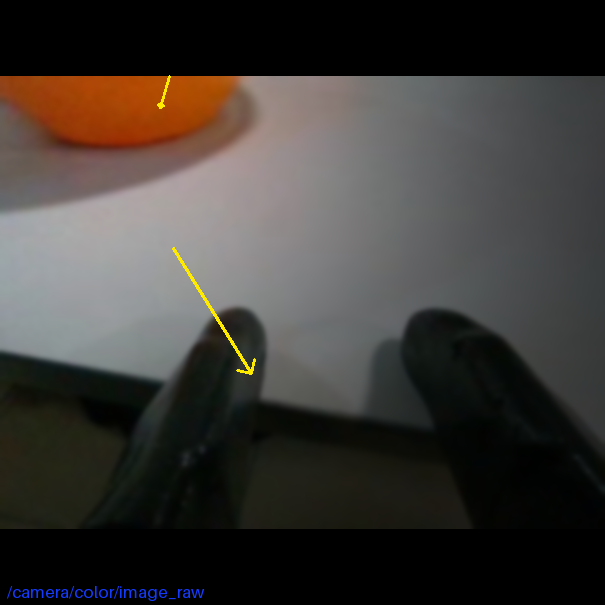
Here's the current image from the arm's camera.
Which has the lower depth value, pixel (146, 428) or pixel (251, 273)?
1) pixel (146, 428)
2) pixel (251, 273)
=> 1
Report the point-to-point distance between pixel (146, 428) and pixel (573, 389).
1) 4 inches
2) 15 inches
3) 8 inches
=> 1
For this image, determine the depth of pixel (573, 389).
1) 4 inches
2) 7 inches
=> 1
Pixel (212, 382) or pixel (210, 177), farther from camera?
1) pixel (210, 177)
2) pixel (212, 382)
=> 1
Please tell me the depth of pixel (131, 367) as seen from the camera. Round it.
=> 4 inches.
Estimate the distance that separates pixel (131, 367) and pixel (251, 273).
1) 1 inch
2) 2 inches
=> 2
